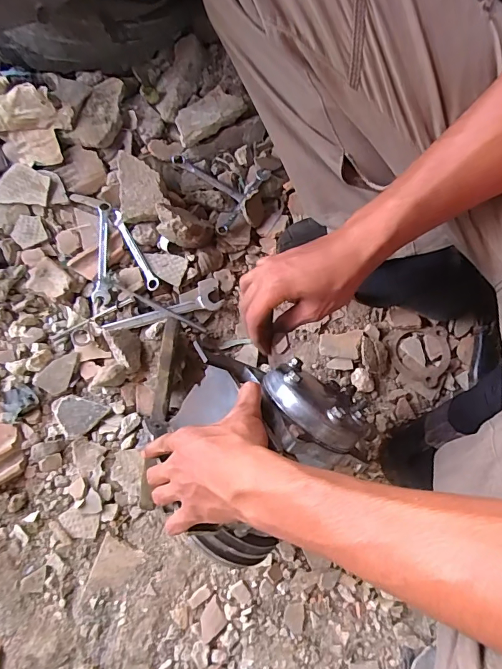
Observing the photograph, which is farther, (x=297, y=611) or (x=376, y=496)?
(x=297, y=611)

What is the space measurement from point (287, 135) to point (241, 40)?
9.4 cm

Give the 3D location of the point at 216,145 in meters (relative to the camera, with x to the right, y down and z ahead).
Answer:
(-0.052, -0.290, 0.638)

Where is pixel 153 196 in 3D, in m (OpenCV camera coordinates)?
(-0.136, -0.192, 0.580)

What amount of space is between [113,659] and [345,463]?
36.1 cm

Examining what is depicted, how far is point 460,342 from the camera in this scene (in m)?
0.580

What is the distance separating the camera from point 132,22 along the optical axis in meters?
0.569

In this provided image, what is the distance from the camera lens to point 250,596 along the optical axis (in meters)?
0.502

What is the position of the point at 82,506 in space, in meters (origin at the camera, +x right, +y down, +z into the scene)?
(-0.210, 0.214, 0.517)

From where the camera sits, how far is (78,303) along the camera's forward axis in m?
0.586

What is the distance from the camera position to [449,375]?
1.866ft

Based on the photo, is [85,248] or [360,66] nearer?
[360,66]

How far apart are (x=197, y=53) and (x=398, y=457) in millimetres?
688

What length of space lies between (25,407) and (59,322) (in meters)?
0.126

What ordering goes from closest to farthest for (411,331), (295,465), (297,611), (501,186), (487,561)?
(487,561), (295,465), (501,186), (297,611), (411,331)

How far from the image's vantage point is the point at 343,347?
573 mm

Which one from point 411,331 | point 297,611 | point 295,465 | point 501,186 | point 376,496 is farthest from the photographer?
point 411,331

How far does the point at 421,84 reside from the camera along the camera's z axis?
34.5cm

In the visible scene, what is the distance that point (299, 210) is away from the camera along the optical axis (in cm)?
62.3

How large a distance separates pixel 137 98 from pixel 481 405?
2.140 feet

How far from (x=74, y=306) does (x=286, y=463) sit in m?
0.425

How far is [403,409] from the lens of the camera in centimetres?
55.8

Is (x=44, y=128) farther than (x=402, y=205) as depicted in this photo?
Yes
